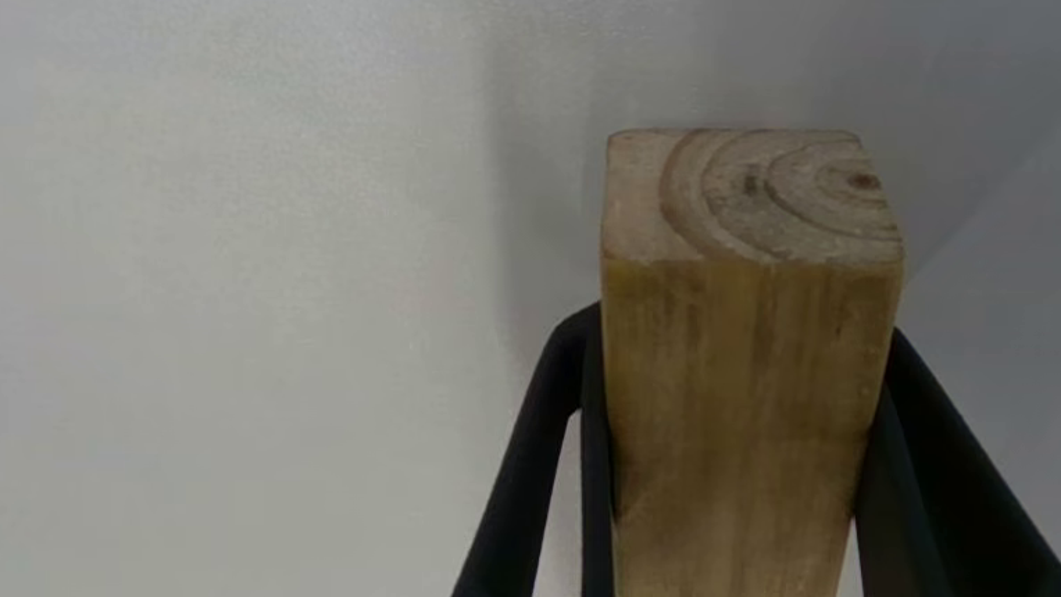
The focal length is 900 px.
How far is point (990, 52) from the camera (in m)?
0.106
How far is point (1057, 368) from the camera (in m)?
0.128
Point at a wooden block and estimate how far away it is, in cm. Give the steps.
Location: (749, 374)
Endpoints: (604, 380), (882, 380)
Size in pixels = 882 − 604 = 278 px
Physical size ≈ 2.9 cm
Depth = focal length × physical size ÷ size in pixels = 900 × 2.9 ÷ 278 = 9.4 cm
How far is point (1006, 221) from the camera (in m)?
0.117
